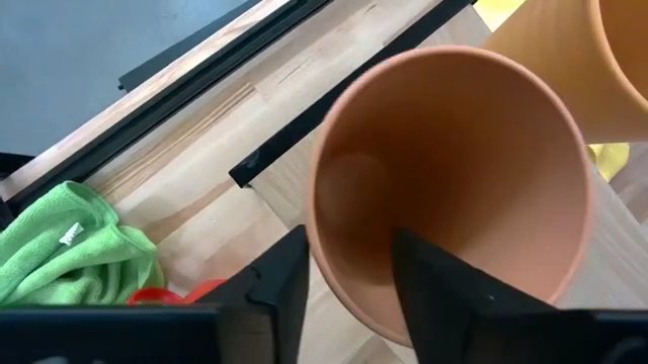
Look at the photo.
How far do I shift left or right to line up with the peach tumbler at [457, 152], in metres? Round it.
right 0.04 metres
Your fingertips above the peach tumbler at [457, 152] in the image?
no
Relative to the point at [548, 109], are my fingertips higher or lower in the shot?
lower
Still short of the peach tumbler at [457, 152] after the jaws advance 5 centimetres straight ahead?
no
